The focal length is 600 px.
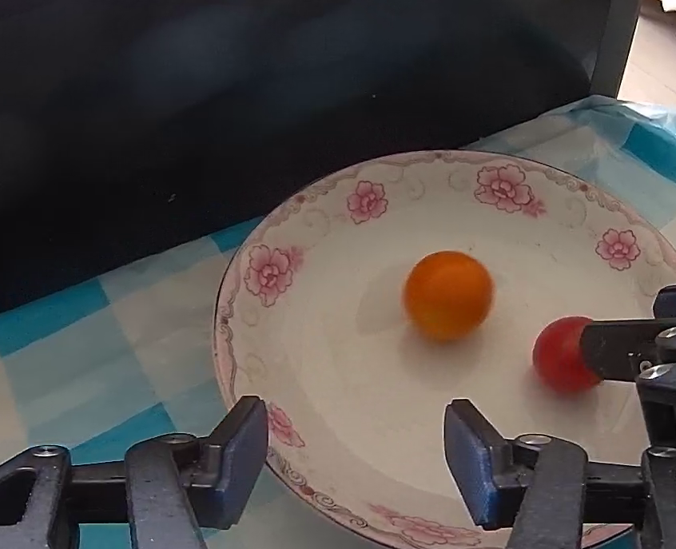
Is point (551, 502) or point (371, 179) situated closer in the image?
point (551, 502)

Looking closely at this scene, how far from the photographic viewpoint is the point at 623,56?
1.043 ft

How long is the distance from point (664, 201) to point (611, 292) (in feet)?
0.311

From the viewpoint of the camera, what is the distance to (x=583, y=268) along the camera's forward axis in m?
0.241

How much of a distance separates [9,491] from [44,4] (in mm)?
179

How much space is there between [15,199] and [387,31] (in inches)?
7.07

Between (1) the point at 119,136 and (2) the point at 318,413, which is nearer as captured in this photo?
(2) the point at 318,413

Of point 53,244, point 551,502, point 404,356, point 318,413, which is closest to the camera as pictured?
point 551,502

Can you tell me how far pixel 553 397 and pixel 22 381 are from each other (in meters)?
0.208

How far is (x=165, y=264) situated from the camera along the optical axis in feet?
0.868

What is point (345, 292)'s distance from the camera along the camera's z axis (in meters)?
0.239

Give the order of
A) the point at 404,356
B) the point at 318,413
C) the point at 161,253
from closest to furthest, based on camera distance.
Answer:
the point at 318,413 → the point at 404,356 → the point at 161,253

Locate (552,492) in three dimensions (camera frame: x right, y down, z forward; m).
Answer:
(0.033, 0.034, 0.084)

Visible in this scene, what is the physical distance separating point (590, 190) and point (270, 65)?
0.148 meters

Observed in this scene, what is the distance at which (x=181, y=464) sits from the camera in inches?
4.13

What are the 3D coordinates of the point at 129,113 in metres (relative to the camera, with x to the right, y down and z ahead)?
(-0.086, -0.065, 0.229)

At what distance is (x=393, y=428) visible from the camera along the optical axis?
0.200 meters

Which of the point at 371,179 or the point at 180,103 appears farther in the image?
the point at 371,179

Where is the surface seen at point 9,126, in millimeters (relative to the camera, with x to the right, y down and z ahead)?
(-131, -59, 208)

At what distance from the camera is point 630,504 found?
0.089 meters

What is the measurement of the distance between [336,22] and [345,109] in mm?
44

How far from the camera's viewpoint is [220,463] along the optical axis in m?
0.106

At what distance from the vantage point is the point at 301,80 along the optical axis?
0.254 meters
